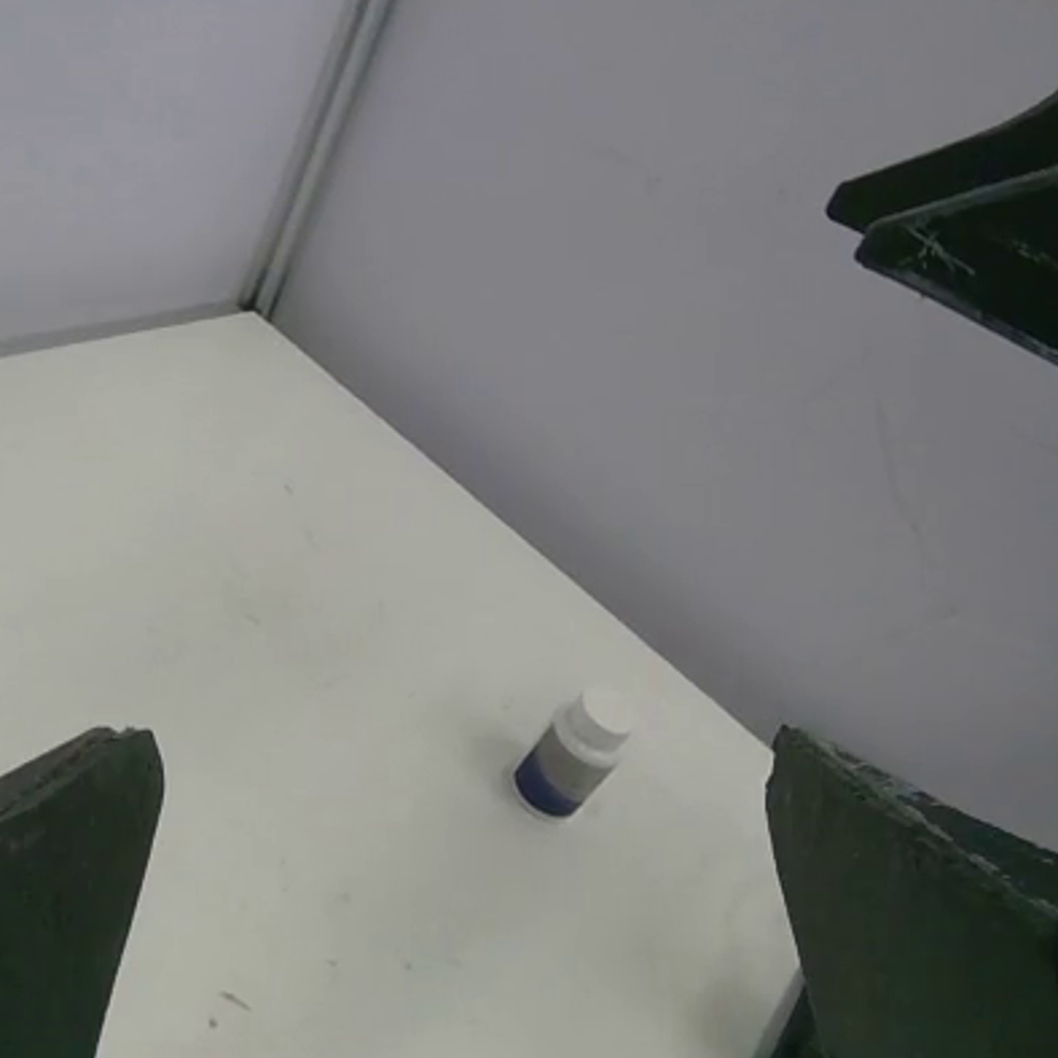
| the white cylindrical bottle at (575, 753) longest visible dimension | 90 mm |
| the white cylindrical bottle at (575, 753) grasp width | 46 mm |
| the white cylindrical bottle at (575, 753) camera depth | 646 mm |
